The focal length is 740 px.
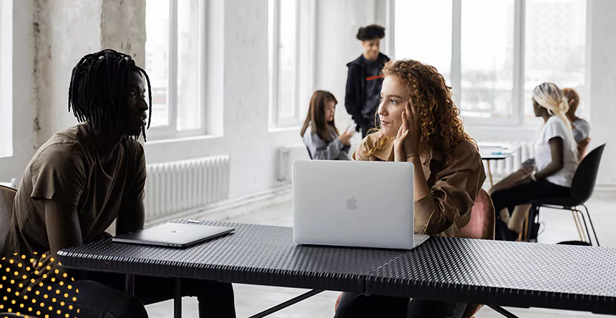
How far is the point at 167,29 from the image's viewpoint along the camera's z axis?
576cm

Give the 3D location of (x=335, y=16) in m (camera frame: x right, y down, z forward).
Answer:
(0.31, -1.66, 8.55)

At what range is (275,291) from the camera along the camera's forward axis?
404 cm

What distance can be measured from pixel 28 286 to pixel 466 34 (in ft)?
24.9

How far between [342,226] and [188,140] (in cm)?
402

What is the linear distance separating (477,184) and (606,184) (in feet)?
21.0

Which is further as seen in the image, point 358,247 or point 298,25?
point 298,25

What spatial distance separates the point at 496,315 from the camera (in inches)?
140

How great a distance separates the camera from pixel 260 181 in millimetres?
7071

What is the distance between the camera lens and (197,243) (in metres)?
2.01

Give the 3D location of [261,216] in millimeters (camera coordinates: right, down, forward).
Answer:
(-418, 521, 6641)

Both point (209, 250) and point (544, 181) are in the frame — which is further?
point (544, 181)

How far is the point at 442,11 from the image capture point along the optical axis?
29.5ft

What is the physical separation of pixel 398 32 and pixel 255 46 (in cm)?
291

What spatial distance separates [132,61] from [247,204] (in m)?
4.58

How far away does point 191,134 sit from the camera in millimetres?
6160

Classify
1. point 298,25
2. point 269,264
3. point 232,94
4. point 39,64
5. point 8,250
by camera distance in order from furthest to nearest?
point 298,25
point 232,94
point 39,64
point 8,250
point 269,264

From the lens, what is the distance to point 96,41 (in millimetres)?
4162

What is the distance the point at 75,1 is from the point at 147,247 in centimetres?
267

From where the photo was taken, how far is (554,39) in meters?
8.63

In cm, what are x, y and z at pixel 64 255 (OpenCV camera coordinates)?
(-63, 25, 190)

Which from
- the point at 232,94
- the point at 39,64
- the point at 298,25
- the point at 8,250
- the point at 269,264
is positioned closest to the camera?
the point at 269,264

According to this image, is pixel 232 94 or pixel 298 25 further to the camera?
pixel 298 25
